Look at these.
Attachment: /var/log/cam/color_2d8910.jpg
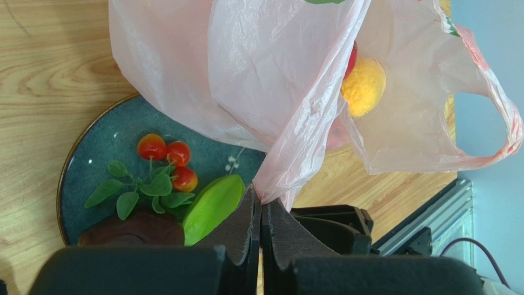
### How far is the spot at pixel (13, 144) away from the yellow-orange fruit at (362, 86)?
I get 35.1 centimetres.

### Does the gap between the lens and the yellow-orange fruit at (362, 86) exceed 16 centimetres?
yes

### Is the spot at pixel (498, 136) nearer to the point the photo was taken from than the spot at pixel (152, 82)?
no

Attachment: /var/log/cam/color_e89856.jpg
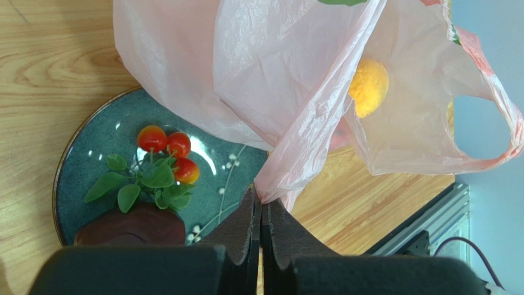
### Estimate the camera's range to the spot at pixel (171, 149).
I'd estimate 28.1 centimetres.

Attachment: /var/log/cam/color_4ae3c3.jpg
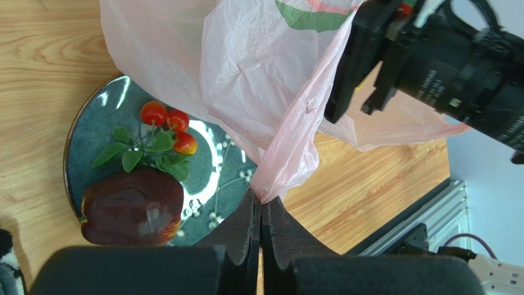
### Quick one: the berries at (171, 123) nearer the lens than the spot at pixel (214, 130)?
yes

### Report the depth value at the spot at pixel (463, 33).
Its depth is about 18.9 centimetres.

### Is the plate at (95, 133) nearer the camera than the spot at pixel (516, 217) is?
yes

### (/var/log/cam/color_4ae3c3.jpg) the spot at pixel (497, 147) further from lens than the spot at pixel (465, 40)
yes

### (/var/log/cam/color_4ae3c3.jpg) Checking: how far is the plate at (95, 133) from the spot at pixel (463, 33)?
About 30.1 centimetres.

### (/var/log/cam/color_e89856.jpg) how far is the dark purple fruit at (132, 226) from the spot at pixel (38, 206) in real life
9.3 centimetres or so.

